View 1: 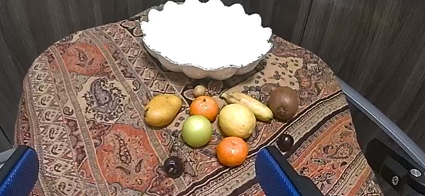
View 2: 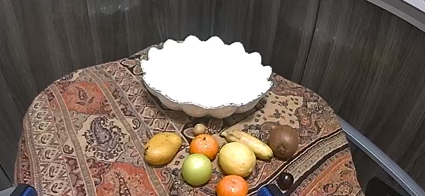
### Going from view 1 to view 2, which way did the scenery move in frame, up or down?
Down

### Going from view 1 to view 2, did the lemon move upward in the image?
No

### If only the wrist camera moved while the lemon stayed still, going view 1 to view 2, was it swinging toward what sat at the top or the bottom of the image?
The top

